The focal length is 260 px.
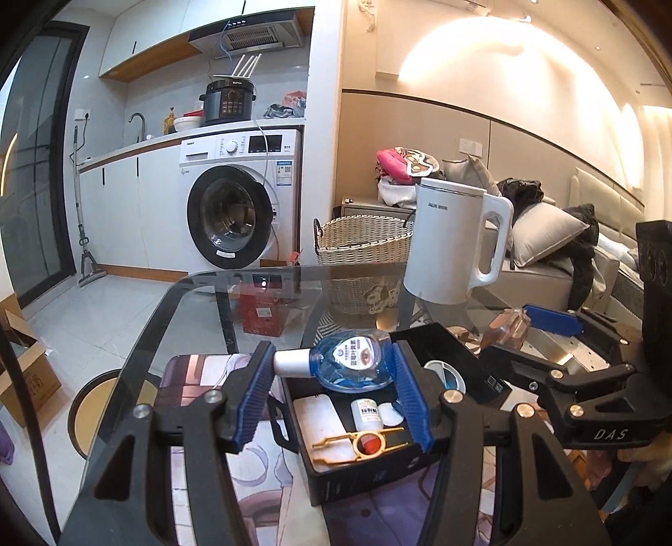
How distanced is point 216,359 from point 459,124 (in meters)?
1.849

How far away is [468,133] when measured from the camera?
1.374m

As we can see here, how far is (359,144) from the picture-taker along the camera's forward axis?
148.9 centimetres

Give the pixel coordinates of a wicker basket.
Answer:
(363, 239)

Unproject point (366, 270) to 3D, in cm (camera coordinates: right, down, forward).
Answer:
(7.4, -2.0, 60.1)

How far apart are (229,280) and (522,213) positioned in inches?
56.46

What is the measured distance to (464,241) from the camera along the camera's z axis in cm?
41.4

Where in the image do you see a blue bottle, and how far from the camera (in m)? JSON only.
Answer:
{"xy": [348, 363], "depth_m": 0.108}

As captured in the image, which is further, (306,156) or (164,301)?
(306,156)

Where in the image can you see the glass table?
(251, 294)

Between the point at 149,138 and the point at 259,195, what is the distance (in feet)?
2.956

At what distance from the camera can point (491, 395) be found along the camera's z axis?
0.187 metres

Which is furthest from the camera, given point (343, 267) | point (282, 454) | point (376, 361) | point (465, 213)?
point (343, 267)

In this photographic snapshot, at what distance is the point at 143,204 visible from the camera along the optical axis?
3.922ft

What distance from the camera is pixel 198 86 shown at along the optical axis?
130.0cm

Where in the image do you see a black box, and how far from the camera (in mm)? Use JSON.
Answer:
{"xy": [360, 474], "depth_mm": 130}

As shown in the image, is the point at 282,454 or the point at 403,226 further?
the point at 403,226

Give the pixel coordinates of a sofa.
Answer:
[558, 269]

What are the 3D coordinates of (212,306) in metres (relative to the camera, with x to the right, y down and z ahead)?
(-0.218, 0.049, 0.423)

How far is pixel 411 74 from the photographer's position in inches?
50.09

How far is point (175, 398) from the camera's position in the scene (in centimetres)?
22.4

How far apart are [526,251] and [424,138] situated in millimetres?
965

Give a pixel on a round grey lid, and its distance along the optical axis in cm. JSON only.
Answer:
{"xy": [447, 373], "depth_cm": 22.5}
